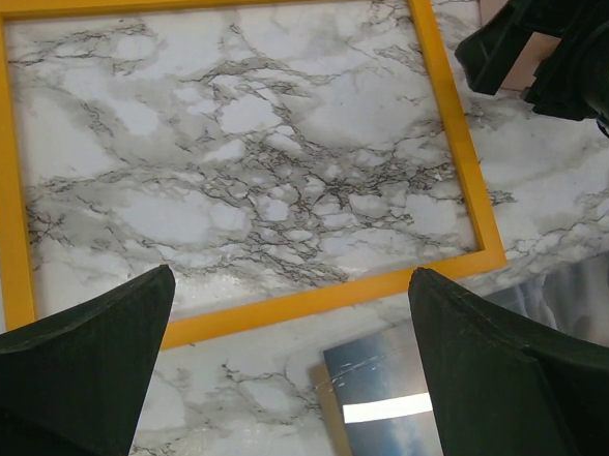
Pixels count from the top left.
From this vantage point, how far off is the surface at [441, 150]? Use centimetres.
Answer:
42.3
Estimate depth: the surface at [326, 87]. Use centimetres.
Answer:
41.5
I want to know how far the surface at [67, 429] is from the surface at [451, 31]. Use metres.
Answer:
0.505
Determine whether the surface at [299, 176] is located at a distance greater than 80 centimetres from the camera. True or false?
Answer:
False
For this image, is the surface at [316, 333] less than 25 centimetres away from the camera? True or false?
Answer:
False
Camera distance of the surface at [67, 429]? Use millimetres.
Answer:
84
